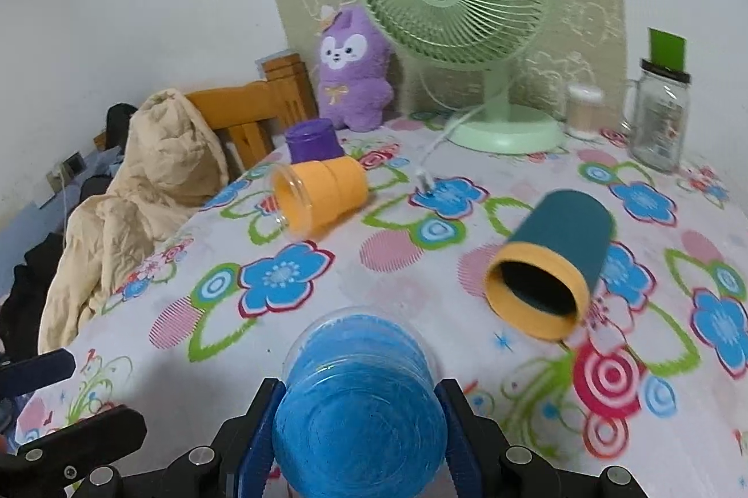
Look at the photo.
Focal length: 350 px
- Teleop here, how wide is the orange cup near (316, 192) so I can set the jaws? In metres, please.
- ~0.063 m
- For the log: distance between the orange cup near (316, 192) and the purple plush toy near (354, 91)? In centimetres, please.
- ~29.5 cm
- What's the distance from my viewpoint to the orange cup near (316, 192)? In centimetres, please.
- ~28.5 cm
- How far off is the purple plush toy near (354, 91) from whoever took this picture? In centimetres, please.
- ~47.1 cm
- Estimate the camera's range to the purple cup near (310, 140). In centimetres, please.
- ~32.7 cm
